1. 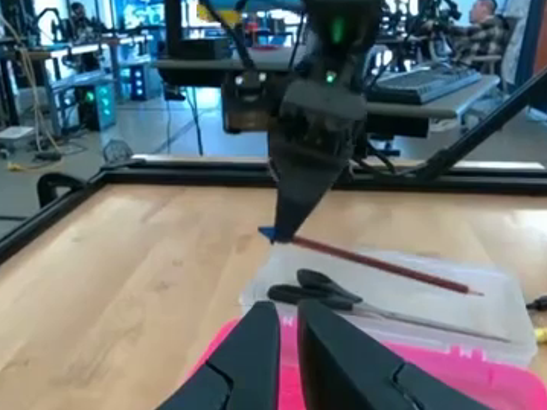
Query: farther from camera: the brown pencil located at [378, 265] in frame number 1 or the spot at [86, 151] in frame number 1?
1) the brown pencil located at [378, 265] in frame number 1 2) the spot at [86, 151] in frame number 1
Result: 2)
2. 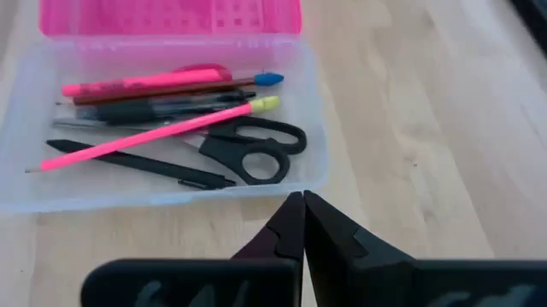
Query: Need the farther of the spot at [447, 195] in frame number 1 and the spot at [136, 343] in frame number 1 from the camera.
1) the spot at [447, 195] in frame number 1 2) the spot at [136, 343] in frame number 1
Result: 1)
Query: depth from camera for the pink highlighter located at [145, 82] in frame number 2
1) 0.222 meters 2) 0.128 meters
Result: 1)
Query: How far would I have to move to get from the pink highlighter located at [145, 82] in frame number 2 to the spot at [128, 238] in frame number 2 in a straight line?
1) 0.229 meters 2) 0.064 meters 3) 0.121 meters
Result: 3)
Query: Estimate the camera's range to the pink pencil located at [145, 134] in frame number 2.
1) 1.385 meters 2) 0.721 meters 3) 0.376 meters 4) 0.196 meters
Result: 4)
